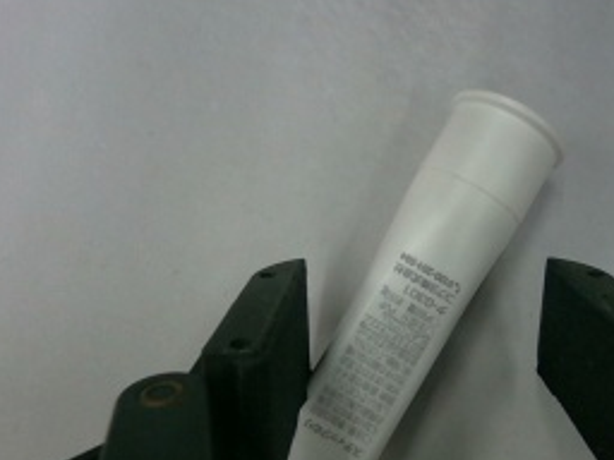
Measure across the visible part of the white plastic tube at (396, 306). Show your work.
Real size ≈ 2.1 cm
Endpoints: (361, 288), (450, 334)
Apparent size = √((450 − 361)² + (334 − 288)²) = 100 px
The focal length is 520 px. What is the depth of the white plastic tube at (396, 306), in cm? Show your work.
Depth = focal length × real size ÷ apparent size = 520 × 2.1 ÷ 100 = 10.9 cm
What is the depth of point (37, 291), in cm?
13.2
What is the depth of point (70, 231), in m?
0.134
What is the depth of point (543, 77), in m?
0.134
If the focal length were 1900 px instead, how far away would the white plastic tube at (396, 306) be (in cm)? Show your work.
Depth = focal length × real size ÷ apparent size = 1900 × 2.1 ÷ 100 = 39.9 cm
